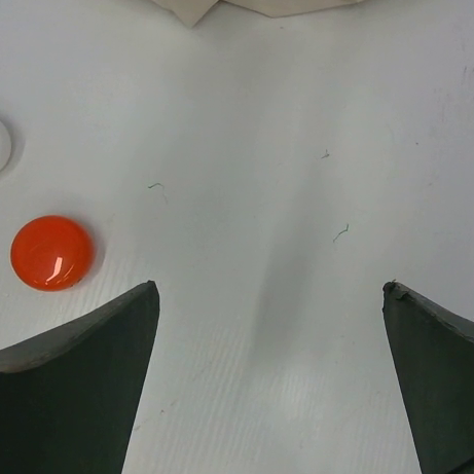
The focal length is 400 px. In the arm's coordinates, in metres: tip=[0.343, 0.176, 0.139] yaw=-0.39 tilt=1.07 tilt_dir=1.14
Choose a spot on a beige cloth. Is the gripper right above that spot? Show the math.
Beige cloth: pixel (196, 11)
Where the gripper would land: (258, 303)
Error right in the image ≈ -0.046 m
Error up in the image ≈ 0.204 m
Image right, in the arm's axes = (cos(yaw), sin(yaw)) = (cos(-0.39), sin(-0.39)) = (0.925, -0.380)
Image up, in the arm's axes = (-sin(yaw), cos(yaw)) = (0.380, 0.925)
Move = error right × image right + error up × image up = -0.046 × (0.925, -0.380) + 0.204 × (0.380, 0.925) = (0.035, 0.206) m
Goal = tip + move = (0.343, 0.176) + (0.035, 0.206) = (0.378, 0.382) m
Length of the move = √(0.035² + 0.206²) = 0.209 m
Lined up (within 0.02 m)? 0.209 ≥ 0.02, so no
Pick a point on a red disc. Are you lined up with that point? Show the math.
Red disc: pixel (52, 251)
Where the gripper would land: (258, 303)
Error right in the image ≈ -0.129 m
Error up in the image ≈ 0.030 m
Image right, in the arm's axes = (cos(yaw), sin(yaw)) = (cos(-0.39), sin(-0.39)) = (0.925, -0.380)
Image up, in the arm's axes = (-sin(yaw), cos(yaw)) = (0.380, 0.925)
Move = error right × image right + error up × image up = -0.129 × (0.925, -0.380) + 0.030 × (0.380, 0.925) = (-0.108, 0.077) m
Goal = tip + move = (0.343, 0.176) + (-0.108, 0.077) = (0.235, 0.253) m
Length of the move = √((-0.108)² + 0.077²) = 0.133 m
Lined up (within 0.02 m)? 0.133 ≥ 0.02, so no
